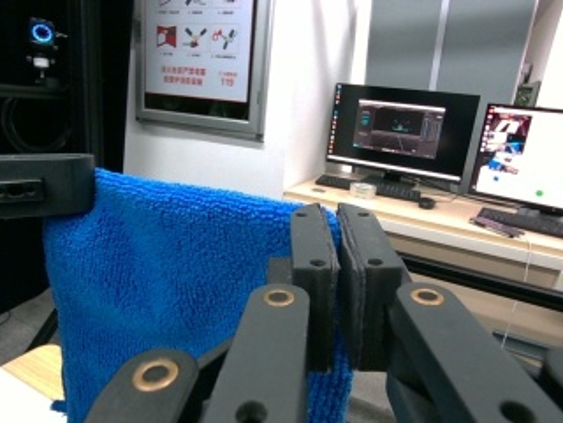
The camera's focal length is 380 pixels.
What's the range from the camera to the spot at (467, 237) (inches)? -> ~46.6 inches
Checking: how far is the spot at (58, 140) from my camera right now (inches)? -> ~59.6 inches
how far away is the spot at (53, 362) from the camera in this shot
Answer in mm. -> ~683 millimetres
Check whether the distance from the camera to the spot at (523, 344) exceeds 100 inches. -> No
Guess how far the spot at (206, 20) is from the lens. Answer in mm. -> ~1452 millimetres
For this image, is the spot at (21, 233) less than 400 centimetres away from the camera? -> Yes
